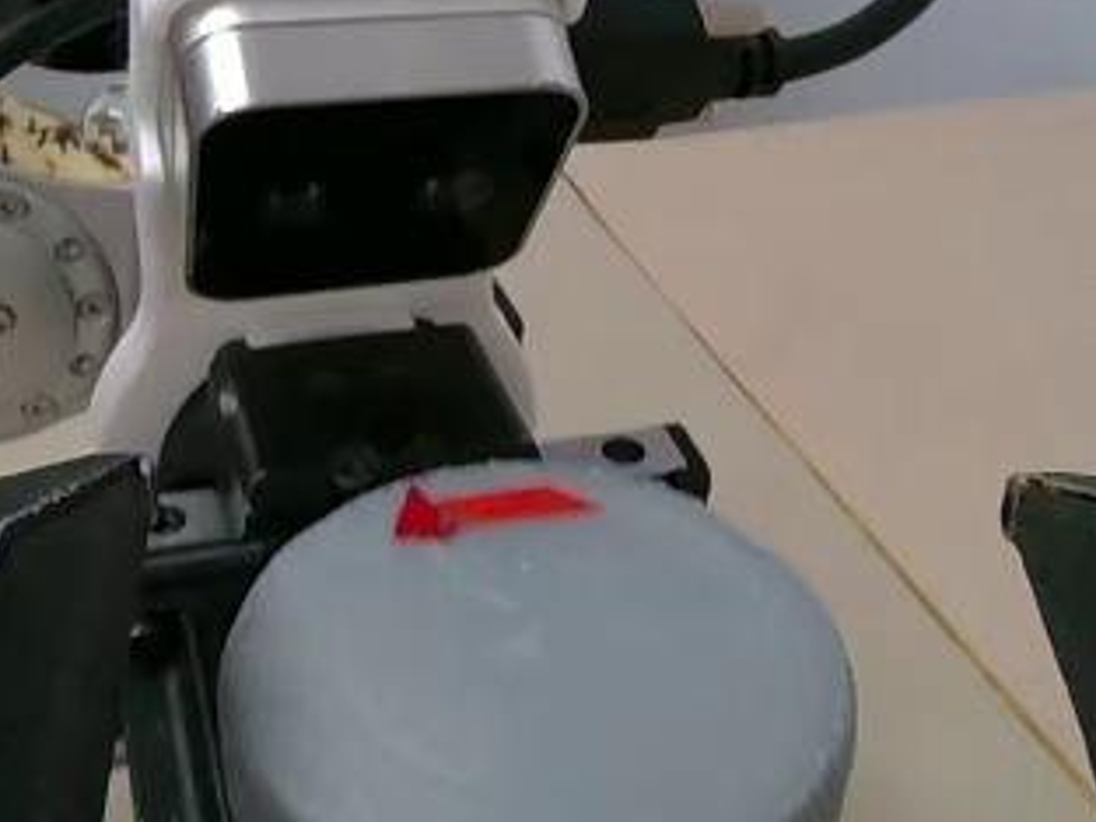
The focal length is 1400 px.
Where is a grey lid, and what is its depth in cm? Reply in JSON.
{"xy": [530, 711], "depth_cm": 9.2}
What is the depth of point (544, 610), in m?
0.102
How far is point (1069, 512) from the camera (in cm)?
9.3
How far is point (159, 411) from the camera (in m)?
0.177
